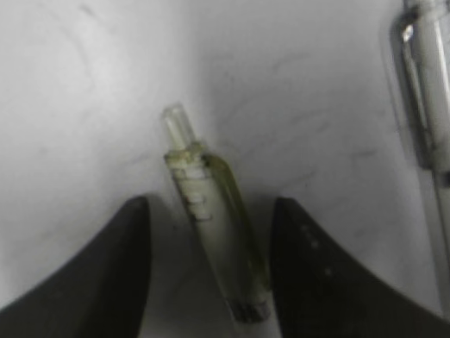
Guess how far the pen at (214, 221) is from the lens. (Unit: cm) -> Estimated at 11.5 cm.
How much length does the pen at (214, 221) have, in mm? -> About 66 mm, I think.
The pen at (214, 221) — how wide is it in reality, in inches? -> Close to 0.6 in.
